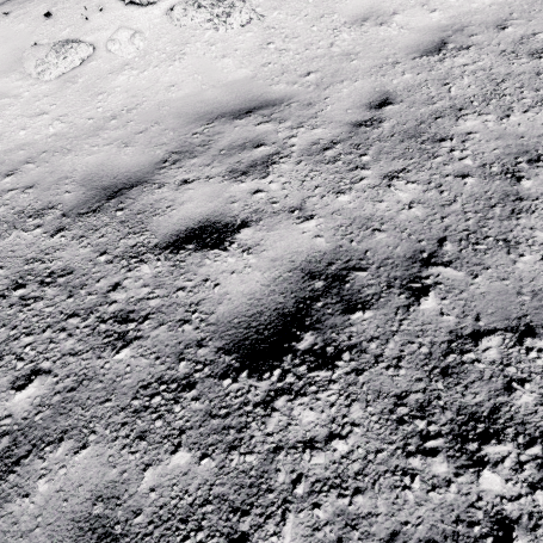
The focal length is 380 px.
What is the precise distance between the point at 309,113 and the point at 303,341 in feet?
8.49

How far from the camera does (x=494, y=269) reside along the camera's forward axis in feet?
7.58

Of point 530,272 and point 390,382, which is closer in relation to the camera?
point 390,382

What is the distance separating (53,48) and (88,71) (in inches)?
26.0

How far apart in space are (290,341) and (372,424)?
571mm

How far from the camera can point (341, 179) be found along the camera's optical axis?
10.0ft

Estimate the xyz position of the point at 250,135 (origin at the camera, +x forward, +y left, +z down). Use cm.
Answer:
(368, 22, -135)

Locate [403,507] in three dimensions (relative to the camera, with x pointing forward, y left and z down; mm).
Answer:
(1591, -499, 899)

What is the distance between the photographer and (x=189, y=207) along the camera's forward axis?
3.06m

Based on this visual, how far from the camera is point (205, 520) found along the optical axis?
5.35 ft

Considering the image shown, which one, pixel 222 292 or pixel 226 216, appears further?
pixel 226 216

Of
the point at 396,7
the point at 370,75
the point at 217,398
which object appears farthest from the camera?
the point at 396,7

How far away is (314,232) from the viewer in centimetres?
271

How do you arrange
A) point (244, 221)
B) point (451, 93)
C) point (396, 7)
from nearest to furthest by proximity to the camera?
point (244, 221), point (451, 93), point (396, 7)

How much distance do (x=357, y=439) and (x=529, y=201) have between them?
6.56 ft

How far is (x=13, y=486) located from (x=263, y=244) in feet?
6.26

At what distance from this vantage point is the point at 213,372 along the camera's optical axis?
2.08 metres

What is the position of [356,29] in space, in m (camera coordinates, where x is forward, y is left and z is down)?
(4.86, -1.09, -3.17)

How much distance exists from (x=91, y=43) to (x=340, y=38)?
3.61 m

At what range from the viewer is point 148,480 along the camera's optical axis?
1.76 metres

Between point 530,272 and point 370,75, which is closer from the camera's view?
point 530,272

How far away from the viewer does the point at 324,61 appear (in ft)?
15.0

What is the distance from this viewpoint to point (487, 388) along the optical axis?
6.10 ft
